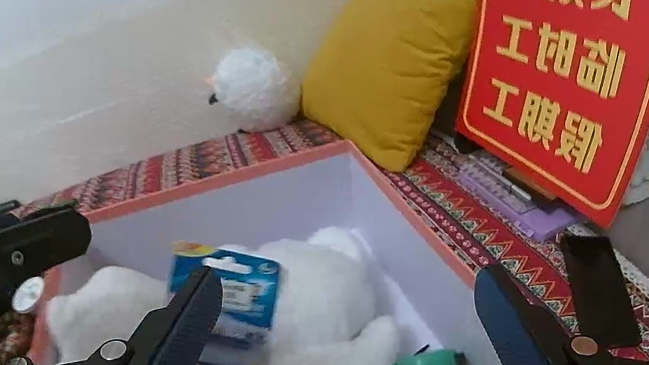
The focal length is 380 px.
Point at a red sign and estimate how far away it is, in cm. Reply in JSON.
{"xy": [574, 9], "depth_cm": 41.3}
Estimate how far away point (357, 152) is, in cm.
44.4
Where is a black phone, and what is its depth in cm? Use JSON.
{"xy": [600, 289], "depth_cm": 38.6}
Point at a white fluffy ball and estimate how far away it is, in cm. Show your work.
Pixel: (251, 88)
Edges: (231, 117), (279, 61)
Apparent size = √((279 - 231)² + (117 - 61)²) = 74 px
True size ≈ 16.1 cm
Depth = focal length × true size / apparent size = 380 × 16.1 / 74 = 82.7 cm
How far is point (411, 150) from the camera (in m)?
0.669
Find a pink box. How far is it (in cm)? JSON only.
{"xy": [443, 263], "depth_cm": 30.5}
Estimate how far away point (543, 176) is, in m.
0.512
